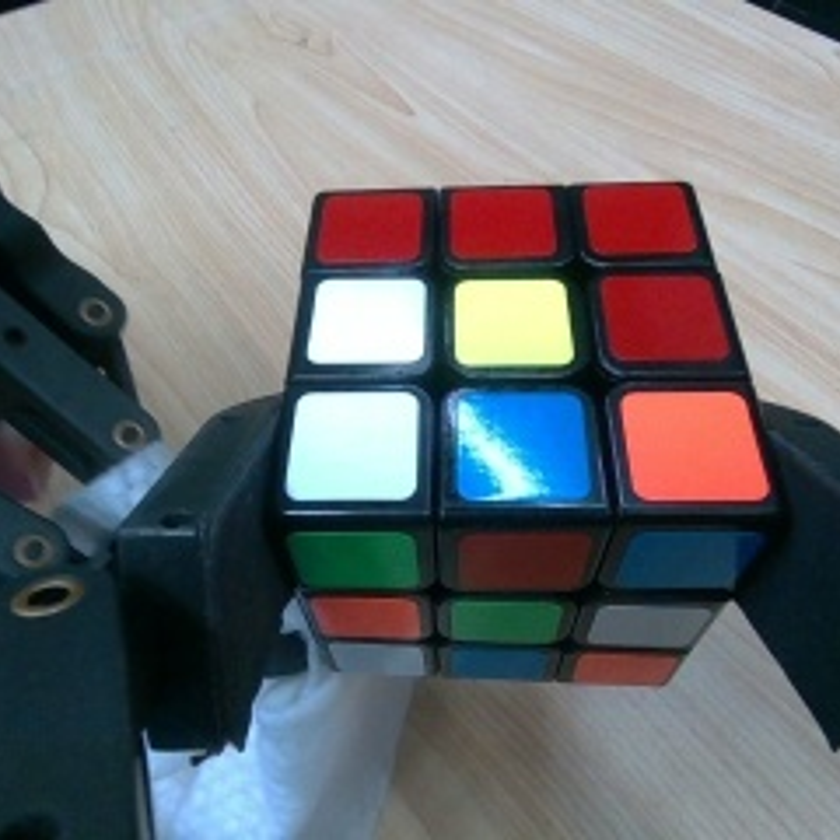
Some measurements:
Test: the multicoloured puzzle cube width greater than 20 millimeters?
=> Yes
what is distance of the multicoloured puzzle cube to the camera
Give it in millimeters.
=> Approximately 72 millimeters.
